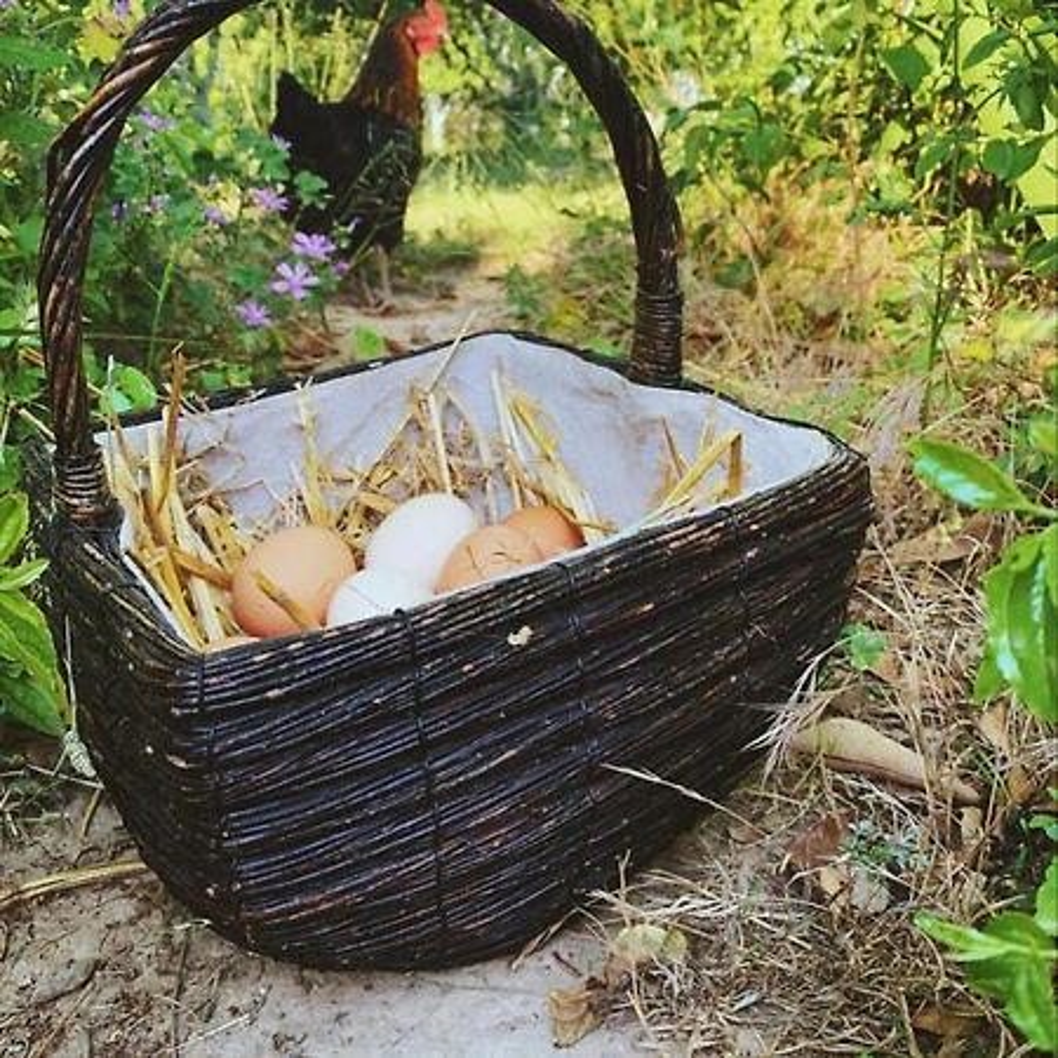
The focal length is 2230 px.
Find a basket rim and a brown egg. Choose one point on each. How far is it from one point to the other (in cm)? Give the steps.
Basket rim: pixel (480, 591), depth ≈ 81.5 cm
Brown egg: pixel (295, 577), depth ≈ 97.1 cm
Difference in the image plane ≈ 8.4 cm
Depth difference = 97.1 - 81.5 = 15.6 cm
Total distance = √(difference in the image plane² + depth difference²) = √(8.4² + 15.6²) = 17.7 cm
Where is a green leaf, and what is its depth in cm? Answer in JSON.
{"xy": [967, 476], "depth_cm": 65.7}
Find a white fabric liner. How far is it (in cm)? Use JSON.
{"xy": [537, 370], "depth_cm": 109.2}
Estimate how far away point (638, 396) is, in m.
1.04
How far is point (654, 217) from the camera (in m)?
0.99
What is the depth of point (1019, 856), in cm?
90.2
